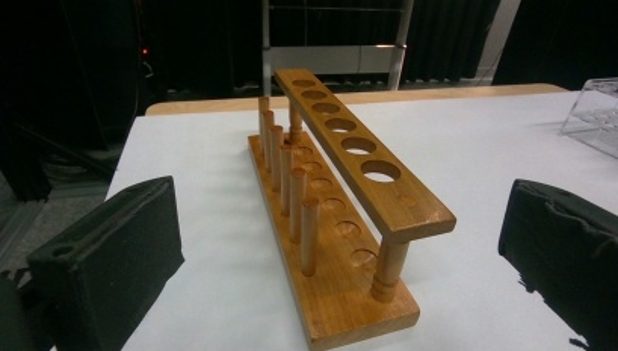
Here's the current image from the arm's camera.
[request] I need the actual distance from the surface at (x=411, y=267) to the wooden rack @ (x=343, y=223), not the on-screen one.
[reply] The direct distance between the surface at (x=411, y=267) and the wooden rack @ (x=343, y=223) works out to 5.8 centimetres.
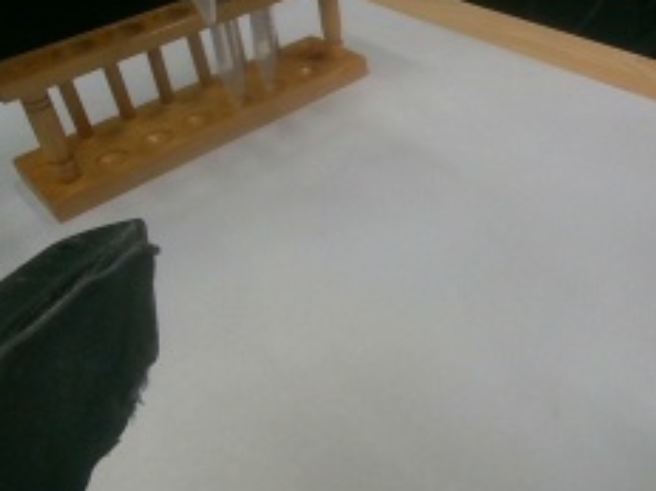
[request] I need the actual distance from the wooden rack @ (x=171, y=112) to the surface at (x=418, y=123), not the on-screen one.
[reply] The direct distance between the wooden rack @ (x=171, y=112) and the surface at (x=418, y=123) works out to 16.6 centimetres.
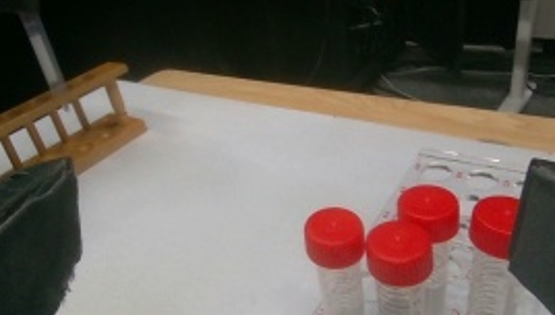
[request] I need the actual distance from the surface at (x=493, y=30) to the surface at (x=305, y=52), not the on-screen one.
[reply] The direct distance between the surface at (x=493, y=30) and the surface at (x=305, y=52) works out to 92.2 centimetres.
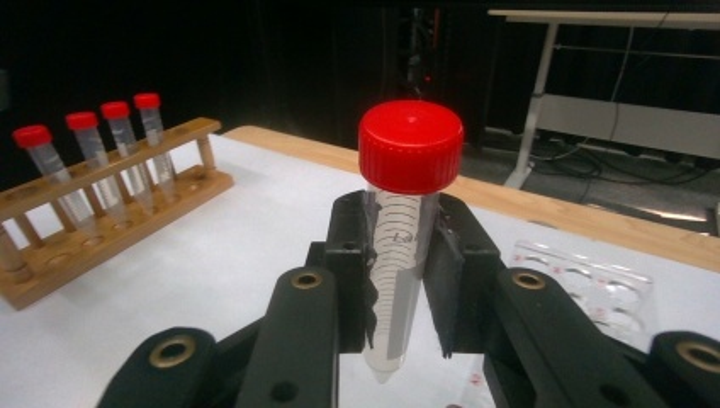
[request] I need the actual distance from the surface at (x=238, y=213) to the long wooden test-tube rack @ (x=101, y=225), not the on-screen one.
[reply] The direct distance between the surface at (x=238, y=213) and the long wooden test-tube rack @ (x=101, y=225) works out to 13.7 centimetres.
